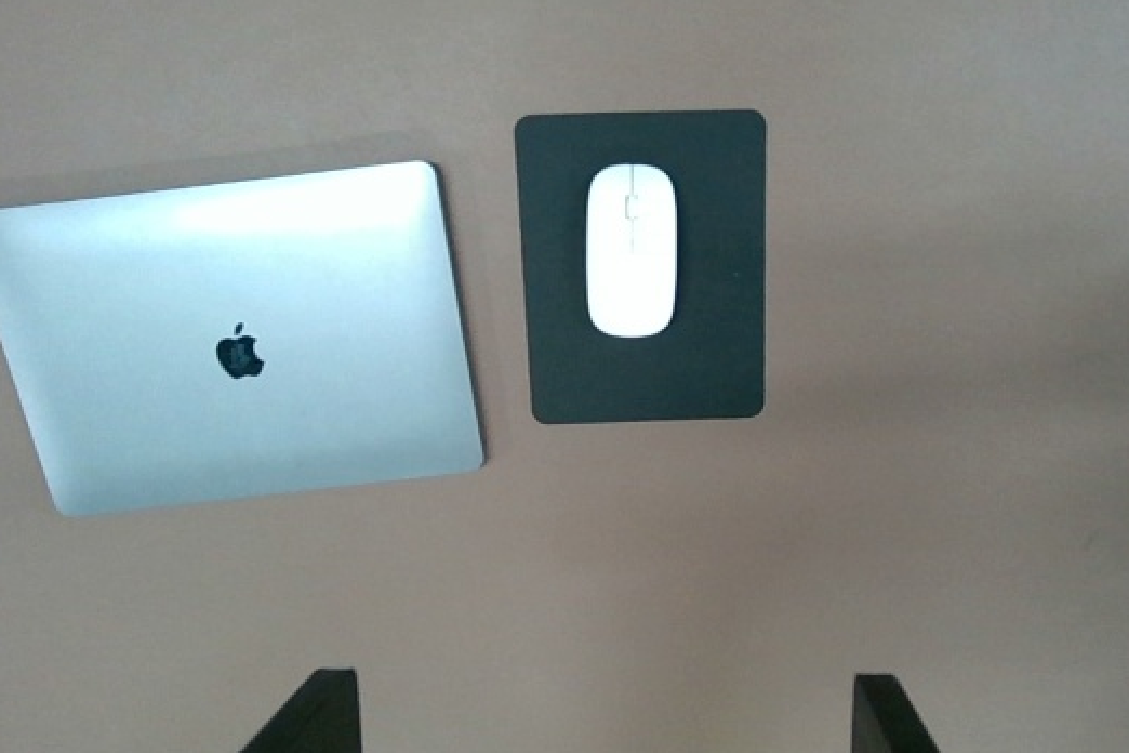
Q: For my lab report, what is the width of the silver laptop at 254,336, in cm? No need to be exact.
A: around 21 centimetres
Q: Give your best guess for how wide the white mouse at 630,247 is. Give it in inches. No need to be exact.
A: around 2 inches
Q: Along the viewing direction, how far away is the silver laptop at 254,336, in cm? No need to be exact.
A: around 56 centimetres
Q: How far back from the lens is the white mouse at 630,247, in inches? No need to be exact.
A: around 21 inches
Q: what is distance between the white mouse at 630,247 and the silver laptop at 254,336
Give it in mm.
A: around 260 millimetres
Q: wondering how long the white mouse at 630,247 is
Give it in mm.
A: around 110 millimetres
